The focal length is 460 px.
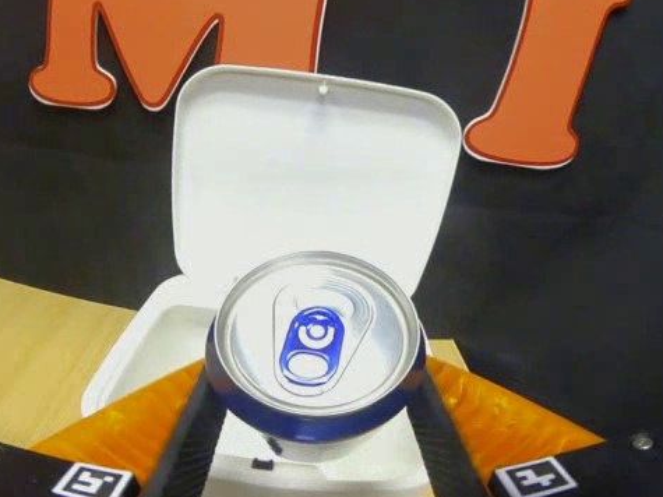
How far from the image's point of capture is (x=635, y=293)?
1.803 feet

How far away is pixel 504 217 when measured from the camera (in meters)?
0.527

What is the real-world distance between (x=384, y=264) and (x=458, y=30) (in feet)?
0.880

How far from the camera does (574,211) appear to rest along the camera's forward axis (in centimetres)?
52.9

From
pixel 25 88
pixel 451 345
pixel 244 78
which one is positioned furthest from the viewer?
pixel 451 345

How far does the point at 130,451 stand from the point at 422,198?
0.800ft

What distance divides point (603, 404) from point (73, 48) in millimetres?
936

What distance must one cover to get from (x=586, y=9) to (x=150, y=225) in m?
0.591

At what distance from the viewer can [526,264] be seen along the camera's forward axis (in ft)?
1.940

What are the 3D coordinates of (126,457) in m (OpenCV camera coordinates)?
(-0.048, 0.060, 0.090)

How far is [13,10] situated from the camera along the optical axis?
316 millimetres

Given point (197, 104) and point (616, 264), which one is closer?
point (197, 104)

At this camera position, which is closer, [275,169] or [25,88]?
[275,169]

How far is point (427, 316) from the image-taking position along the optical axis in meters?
0.654

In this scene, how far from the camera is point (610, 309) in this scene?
1.898 feet

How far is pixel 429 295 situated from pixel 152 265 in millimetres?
387

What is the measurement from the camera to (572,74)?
0.402m

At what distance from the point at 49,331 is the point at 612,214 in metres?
0.843

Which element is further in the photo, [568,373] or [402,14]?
[568,373]

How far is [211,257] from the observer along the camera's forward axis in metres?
0.313

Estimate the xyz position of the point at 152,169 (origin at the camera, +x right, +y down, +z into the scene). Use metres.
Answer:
(-0.202, -0.096, 0.467)

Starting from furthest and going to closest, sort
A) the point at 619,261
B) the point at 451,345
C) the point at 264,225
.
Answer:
the point at 451,345
the point at 619,261
the point at 264,225

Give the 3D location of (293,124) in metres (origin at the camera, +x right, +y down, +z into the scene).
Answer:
(-0.022, -0.084, 0.257)
